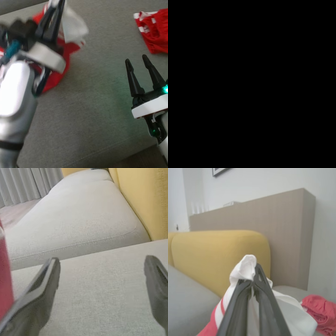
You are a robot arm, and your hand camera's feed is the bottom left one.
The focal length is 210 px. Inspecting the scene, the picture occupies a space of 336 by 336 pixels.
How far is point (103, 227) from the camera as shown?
0.67m

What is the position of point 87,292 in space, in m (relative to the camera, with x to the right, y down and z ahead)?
(0.005, 0.062, 0.326)

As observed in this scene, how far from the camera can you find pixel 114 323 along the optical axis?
10.12 inches

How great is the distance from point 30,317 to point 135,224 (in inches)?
24.83

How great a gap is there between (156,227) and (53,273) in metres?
0.56

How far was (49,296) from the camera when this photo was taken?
9.2 centimetres

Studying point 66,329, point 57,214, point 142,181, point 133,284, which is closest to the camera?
point 66,329

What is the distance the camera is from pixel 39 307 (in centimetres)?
8.4

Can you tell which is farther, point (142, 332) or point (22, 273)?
point (22, 273)

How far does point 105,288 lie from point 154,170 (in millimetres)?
357

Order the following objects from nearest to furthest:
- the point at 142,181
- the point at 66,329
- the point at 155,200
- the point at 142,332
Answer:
1. the point at 142,332
2. the point at 66,329
3. the point at 155,200
4. the point at 142,181

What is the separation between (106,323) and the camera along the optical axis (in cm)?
26.2

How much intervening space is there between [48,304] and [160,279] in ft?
0.16

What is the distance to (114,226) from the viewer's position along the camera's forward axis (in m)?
0.66

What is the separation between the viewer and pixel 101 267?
1.277 feet

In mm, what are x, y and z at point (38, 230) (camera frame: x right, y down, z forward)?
(-159, -76, 761)

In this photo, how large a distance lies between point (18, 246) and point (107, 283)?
0.45 metres

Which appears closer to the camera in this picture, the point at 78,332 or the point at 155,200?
the point at 78,332

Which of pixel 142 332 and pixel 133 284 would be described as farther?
pixel 133 284

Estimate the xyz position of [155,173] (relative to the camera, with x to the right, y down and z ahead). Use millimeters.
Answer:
(182, -198, 517)

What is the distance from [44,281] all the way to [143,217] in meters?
0.68

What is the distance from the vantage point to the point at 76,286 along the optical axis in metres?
0.35

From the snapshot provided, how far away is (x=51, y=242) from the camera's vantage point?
0.68 meters
